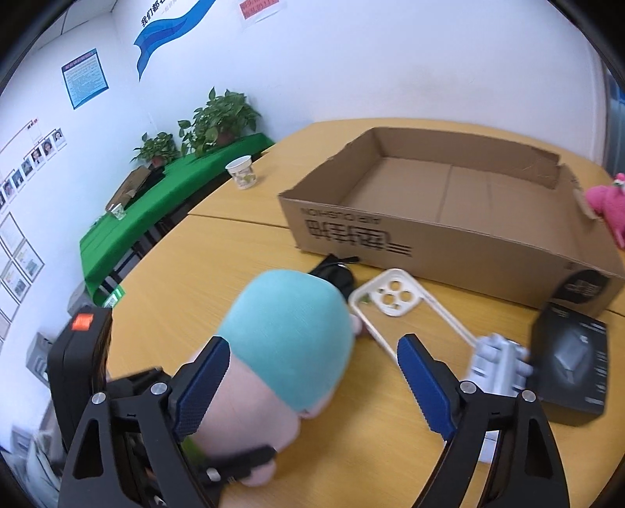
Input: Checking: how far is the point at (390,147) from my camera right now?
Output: From the viewpoint of this photo, the point at (390,147) is 47.5 cm away.
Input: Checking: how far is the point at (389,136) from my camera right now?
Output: From the viewpoint of this photo, the point at (389,136) is 45.9 cm away.
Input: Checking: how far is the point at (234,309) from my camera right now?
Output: From the viewpoint of this photo, the point at (234,309) is 17.3 cm away.
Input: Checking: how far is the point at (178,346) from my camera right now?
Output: From the viewpoint of this photo, the point at (178,346) is 28.5 cm away.
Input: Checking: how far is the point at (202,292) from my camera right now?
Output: From the viewpoint of this photo, the point at (202,292) is 35.0 cm away.
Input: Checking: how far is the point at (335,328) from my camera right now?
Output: From the viewpoint of this photo, the point at (335,328) is 16.2 cm away.
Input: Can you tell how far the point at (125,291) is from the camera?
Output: From the viewpoint of this photo, the point at (125,291) is 43.6 cm away.
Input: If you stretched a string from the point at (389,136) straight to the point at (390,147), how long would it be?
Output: The distance from the point at (389,136) to the point at (390,147) is 2.6 cm.
